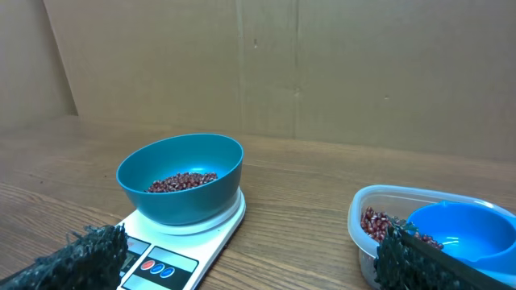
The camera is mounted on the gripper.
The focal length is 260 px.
Need to align with the scale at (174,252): what's my horizontal and vertical correction (m)? left by 0.098 m; down by 0.176 m
left or right of the jaws: the bowl at (201,153) left
How far laterally do the gripper fingers have to travel to be aligned with the blue scoop at (473,230) (m)? right by 0.230 m
Report the distance the bowl at (201,153) lies ahead of the fingertips along the gripper's heading. I need it in m. 0.316 m
Ignoring left-right and up-down, how far ahead of the fingers along the tool axis is the scale (m)? 0.157 m
